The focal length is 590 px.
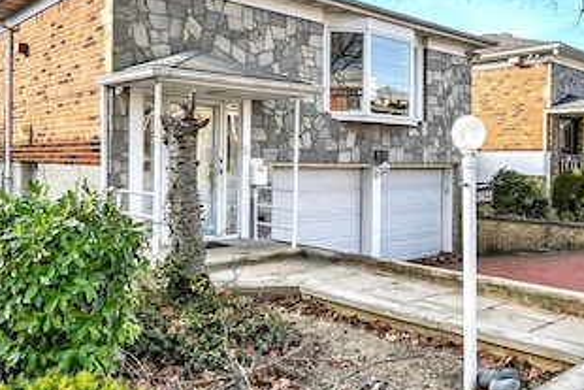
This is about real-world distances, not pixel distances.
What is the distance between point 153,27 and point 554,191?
32.6 ft

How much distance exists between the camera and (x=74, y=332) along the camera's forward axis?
2.64 m

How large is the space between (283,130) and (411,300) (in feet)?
15.2

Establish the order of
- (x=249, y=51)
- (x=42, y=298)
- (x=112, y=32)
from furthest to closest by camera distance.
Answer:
(x=249, y=51) > (x=112, y=32) > (x=42, y=298)

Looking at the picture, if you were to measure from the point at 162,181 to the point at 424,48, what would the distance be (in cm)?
688

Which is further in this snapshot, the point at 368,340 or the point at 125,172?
the point at 125,172

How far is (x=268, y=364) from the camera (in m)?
4.12

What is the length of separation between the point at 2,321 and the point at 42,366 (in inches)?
9.9

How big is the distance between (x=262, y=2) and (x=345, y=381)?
692 cm

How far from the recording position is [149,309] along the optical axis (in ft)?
16.1

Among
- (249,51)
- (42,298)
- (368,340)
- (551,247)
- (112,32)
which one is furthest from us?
(551,247)

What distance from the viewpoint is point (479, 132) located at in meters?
3.80

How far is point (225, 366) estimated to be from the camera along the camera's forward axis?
4.13 m

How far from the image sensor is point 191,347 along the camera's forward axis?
4.34 metres

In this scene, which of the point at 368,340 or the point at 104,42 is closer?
the point at 368,340

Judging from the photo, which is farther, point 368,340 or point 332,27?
point 332,27

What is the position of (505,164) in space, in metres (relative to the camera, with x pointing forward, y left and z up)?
(17.31, -6.44, 0.92)

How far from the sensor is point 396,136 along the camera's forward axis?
1177 centimetres

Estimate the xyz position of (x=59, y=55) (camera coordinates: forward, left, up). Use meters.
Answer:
(9.17, 3.54, 2.15)

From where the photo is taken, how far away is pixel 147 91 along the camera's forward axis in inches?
325

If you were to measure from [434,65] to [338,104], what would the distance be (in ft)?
10.9

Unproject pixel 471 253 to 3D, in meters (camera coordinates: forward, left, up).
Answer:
(3.82, -1.18, -0.38)

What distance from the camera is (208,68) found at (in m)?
7.53
